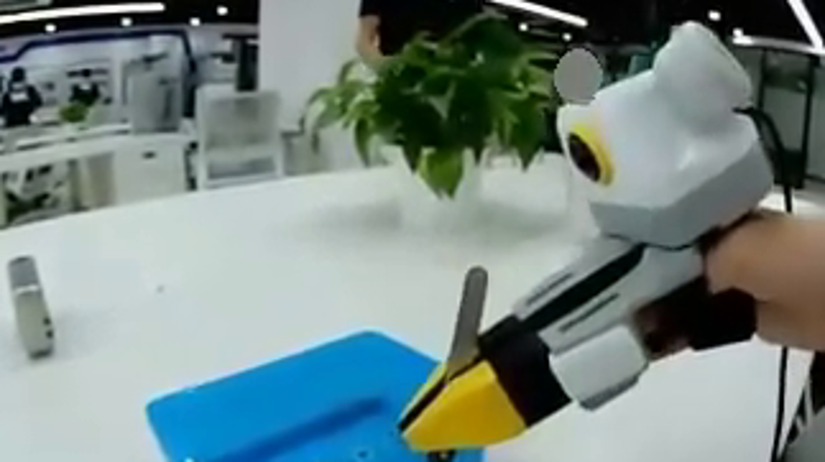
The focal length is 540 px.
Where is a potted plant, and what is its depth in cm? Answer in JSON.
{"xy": [455, 98], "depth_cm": 71.6}
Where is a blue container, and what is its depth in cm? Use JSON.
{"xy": [287, 450], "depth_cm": 31.5}
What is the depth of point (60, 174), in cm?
359.3
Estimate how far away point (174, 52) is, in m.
4.735
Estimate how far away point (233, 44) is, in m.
4.891
